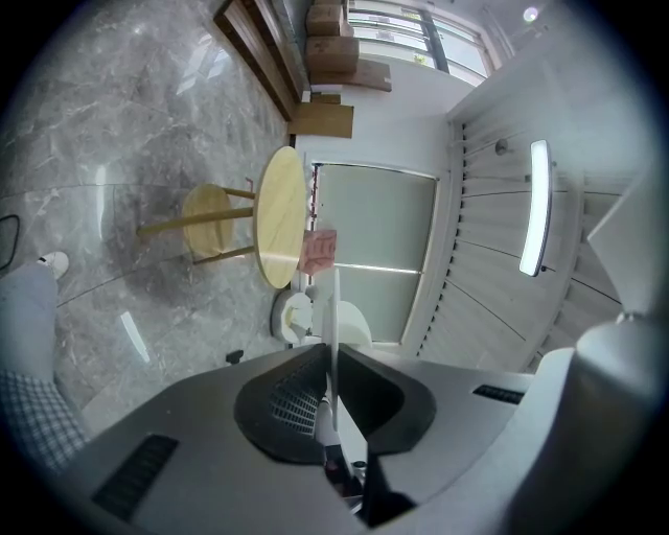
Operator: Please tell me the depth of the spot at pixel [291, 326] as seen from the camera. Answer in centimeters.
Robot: The depth is 249.6cm.
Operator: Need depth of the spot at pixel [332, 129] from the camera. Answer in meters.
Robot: The spot at pixel [332, 129] sits about 1.969m away.
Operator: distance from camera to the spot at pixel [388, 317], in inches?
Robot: The depth is 119.4in.
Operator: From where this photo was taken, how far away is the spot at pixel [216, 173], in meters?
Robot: Looks like 0.904m.
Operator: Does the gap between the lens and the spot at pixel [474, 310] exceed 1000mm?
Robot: yes
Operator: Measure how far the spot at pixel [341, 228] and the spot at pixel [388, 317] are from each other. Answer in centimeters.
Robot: It's about 198.6cm.
